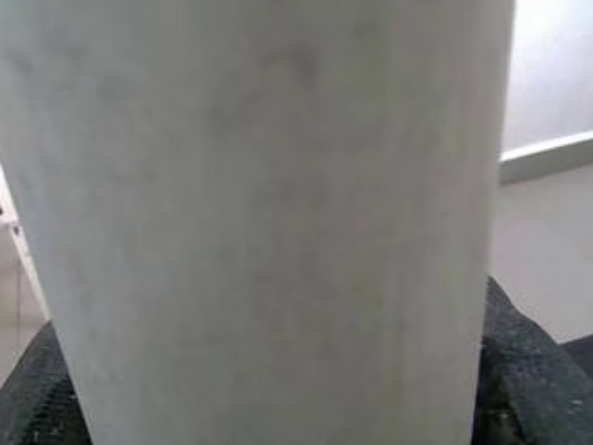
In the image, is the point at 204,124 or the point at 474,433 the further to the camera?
the point at 474,433

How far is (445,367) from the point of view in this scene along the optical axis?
5.7cm

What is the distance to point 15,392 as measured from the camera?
0.068 metres

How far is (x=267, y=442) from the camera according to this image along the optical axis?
5.4 centimetres

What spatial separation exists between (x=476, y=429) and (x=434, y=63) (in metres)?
0.037

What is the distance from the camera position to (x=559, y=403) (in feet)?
0.216

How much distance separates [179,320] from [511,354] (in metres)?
0.036

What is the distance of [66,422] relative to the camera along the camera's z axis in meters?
0.064

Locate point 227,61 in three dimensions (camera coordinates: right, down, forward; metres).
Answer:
(-0.004, -0.010, 0.045)

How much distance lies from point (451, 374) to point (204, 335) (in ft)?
0.066

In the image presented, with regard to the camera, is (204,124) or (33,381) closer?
(204,124)

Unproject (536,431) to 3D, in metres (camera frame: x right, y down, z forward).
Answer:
(0.020, 0.018, 0.063)

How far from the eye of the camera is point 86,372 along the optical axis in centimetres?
5.6

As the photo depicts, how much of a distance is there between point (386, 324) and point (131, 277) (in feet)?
0.061

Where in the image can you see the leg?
(229, 161)

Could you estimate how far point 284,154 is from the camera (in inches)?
1.92

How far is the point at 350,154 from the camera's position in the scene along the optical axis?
0.050 metres
